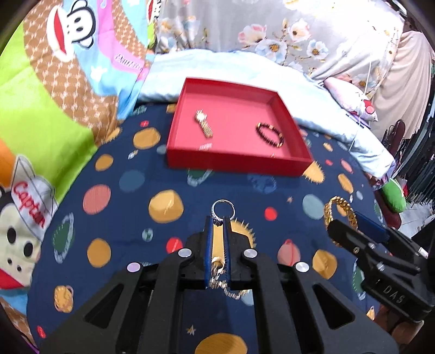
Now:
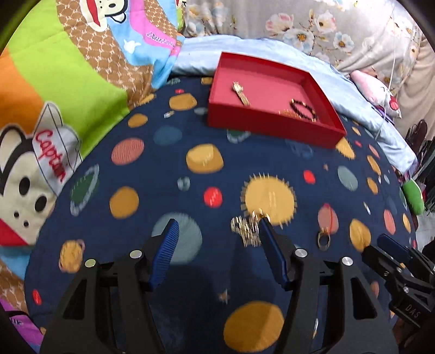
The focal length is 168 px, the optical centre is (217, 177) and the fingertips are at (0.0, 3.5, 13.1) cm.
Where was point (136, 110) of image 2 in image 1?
[103, 149]
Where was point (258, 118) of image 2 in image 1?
[219, 158]
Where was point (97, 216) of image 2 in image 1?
[78, 265]
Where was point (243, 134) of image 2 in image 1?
[204, 174]
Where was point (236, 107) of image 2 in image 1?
[195, 151]
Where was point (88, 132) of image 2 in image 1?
[59, 178]
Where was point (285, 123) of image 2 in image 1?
[247, 160]
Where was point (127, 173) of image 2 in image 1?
[98, 223]
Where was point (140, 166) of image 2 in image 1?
[108, 216]
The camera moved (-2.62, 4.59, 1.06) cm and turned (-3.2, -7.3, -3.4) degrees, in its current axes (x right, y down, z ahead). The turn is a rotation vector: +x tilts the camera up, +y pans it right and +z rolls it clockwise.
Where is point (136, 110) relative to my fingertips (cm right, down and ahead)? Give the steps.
In image 1: (103, 149)
Lens distortion: too large to triangulate
Depth ≈ 27.2 cm
Right of the camera ≈ -15.3 cm
Down from the camera ≈ -12.6 cm
From the fingertips = (right, down, depth) − fingertips = (-15.3, -12.6, 27.2) − (0.0, 3.5, 13.1) = (-15.3, -16.1, 14.1) cm
Between the fingers? no
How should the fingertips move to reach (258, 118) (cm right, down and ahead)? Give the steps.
In image 1: (219, 158)
Lens distortion: too large to triangulate
Depth ≈ 22.5 cm
Right of the camera ≈ 5.9 cm
Down from the camera ≈ -8.5 cm
From the fingertips = (right, down, depth) − fingertips = (5.9, -8.5, 22.5) − (0.0, 3.5, 13.1) = (5.9, -12.0, 9.4) cm
Between the fingers? no
